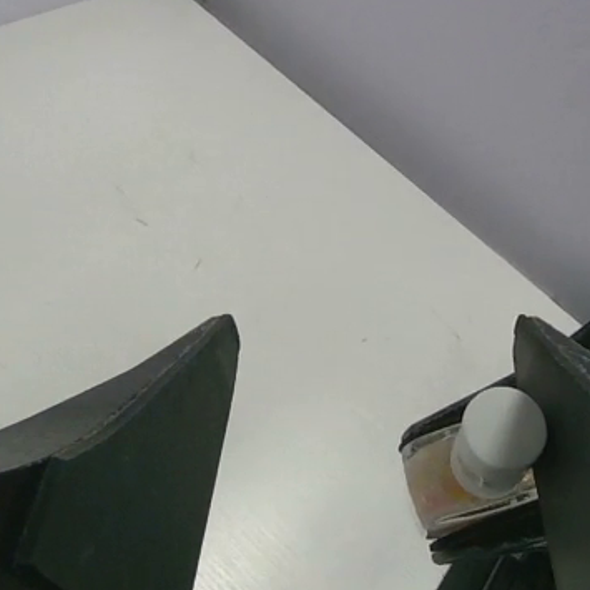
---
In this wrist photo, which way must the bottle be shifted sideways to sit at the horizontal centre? Left.
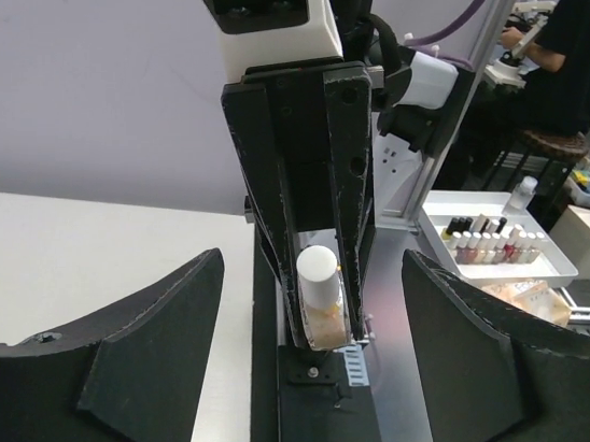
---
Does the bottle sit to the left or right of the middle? Right.
